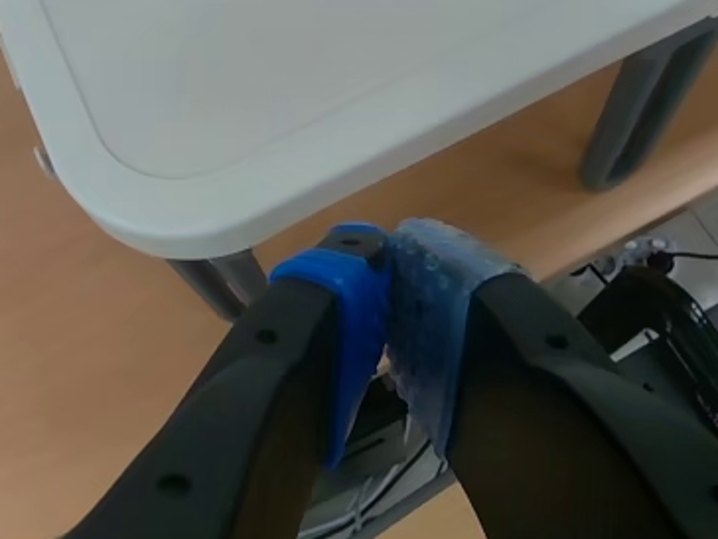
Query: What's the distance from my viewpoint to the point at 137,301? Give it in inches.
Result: Roughly 20.4 in from the viewpoint.
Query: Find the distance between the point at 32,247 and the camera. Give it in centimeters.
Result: 53.6 cm.
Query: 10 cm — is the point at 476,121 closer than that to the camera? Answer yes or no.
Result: no
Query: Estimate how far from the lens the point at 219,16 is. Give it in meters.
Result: It's roughly 0.310 m from the lens.
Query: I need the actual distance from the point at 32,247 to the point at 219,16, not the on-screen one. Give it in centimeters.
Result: roughly 29.8 cm
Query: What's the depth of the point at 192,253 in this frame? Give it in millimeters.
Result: Somewhere near 300 mm.
